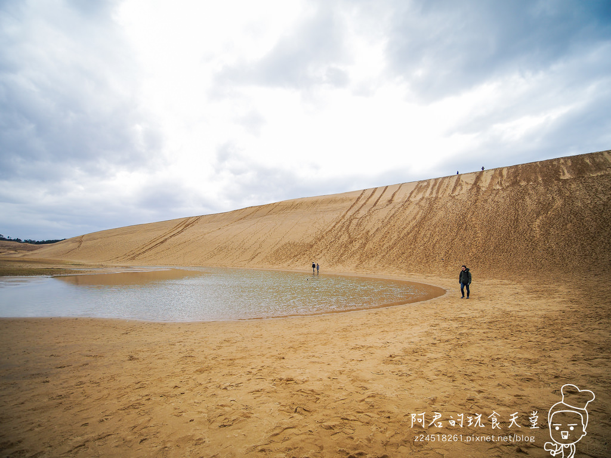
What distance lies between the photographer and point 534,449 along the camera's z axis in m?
2.74

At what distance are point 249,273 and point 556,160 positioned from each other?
4344 centimetres

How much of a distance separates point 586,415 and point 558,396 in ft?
1.54

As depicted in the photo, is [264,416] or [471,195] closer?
[264,416]

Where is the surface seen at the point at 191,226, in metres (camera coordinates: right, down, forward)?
(-25.54, -0.60, 61.16)

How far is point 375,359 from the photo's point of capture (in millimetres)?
5117

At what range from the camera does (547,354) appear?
4957mm

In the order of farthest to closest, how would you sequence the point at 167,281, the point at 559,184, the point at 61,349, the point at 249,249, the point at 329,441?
the point at 249,249, the point at 559,184, the point at 167,281, the point at 61,349, the point at 329,441

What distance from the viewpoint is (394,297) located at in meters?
13.0

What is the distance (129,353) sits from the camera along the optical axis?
19.6 ft

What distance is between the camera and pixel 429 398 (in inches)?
145

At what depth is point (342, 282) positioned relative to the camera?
777 inches

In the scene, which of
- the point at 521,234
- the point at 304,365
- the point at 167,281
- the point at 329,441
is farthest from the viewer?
the point at 521,234

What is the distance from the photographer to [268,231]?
47.2 metres

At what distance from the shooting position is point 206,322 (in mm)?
8883

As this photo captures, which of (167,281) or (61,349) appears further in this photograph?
(167,281)

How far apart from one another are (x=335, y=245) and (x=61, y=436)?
1351 inches

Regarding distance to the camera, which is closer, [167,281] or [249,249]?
[167,281]

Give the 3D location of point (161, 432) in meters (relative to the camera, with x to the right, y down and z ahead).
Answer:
(-1.68, 2.39, 3.19)

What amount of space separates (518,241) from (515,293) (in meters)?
16.3

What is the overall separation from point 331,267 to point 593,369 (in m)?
27.4

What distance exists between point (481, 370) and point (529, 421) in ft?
4.43

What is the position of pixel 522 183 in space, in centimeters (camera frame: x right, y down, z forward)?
(2751, -571, 3453)
